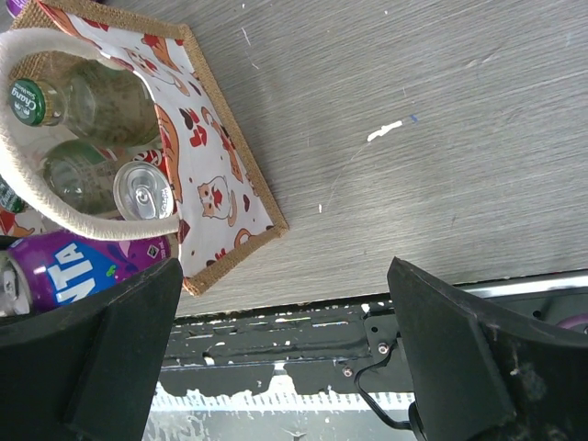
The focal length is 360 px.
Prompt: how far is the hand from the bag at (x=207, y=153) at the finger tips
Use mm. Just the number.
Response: 144

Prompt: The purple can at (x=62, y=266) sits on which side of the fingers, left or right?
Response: left

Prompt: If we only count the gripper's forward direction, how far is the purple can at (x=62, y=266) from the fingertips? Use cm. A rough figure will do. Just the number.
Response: 5

